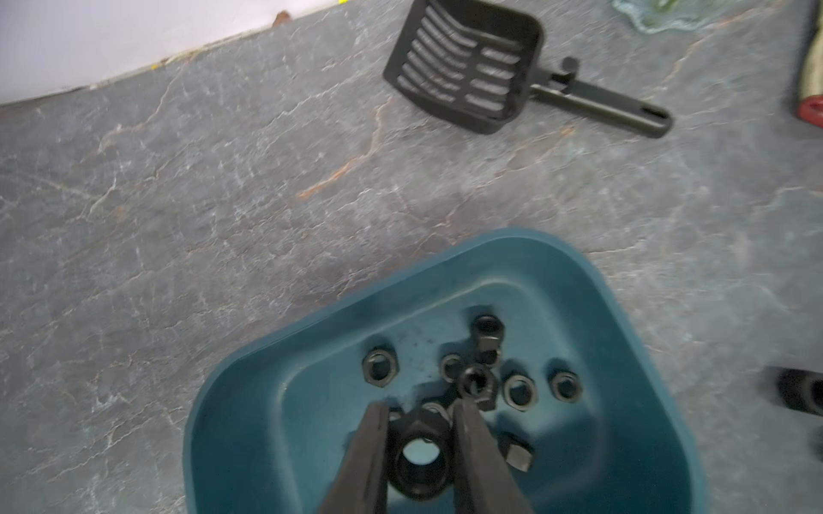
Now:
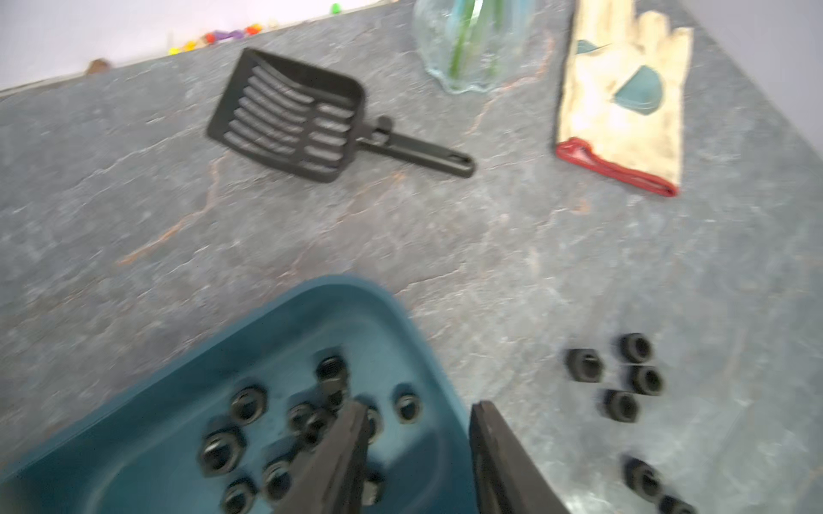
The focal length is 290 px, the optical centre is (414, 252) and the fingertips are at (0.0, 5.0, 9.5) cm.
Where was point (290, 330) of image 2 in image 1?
[451, 279]
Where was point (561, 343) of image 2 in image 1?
[772, 357]
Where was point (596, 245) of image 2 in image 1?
out of view
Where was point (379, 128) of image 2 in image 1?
[557, 74]
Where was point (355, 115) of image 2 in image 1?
[522, 60]
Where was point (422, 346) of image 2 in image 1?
[621, 321]
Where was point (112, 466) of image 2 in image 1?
[293, 367]
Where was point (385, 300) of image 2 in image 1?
[579, 263]
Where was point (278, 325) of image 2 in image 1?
[448, 272]
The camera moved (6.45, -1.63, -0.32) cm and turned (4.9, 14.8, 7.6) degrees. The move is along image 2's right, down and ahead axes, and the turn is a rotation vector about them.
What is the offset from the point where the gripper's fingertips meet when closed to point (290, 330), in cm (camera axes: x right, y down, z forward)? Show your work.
Same point in image 1: (451, 279)
Lens distortion: small
With the camera's turn undone = (451, 279) rotated by (-4.9, -14.8, -7.6) degrees = (381, 304)
Shift in x = 381 − 290 = 91 px
Pixels from centre = 381 − 414 = -33 px
Depth = (focal length × move right − pixels from centre × move ahead) ÷ shift = (290 × 6.45 − (-33) × (-0.32)) ÷ 91 = (1870.5 − 10.56) ÷ 91 = 1859.94 ÷ 91 = 20.4 cm
Right of the camera ≈ -8.8 cm
Down from the camera ≈ 5.1 cm
Offset = (right, down, depth) − fingertips = (-8.8, 5.1, 20.4) − (0.0, 5.0, 9.5) = (-8.8, 0.1, 10.9) cm
Is that point where the fingertips would close? no
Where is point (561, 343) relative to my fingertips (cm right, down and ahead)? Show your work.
Same point in image 1: (772, 357)
Lens distortion: small
With the camera's turn undone = (772, 357) rotated by (-4.9, -14.8, -7.6) degrees = (641, 324)
Shift in x = 641 − 561 = 80 px
Pixels from centre = 641 − 414 = 227 px
Depth = (focal length × move right − pixels from centre × move ahead) ÷ shift = (290 × 6.45 − 227 × (-0.32)) ÷ 80 = (1870.5 − (-72.64)) ÷ 80 = 1943.14 ÷ 80 = 24.3 cm
Right of the camera ≈ 12.4 cm
Down from the camera ≈ 7.1 cm
Offset = (right, down, depth) − fingertips = (12.4, 7.1, 24.3) − (0.0, 5.0, 9.5) = (12.4, 2.1, 14.8) cm
Is that point where the fingertips would close? no
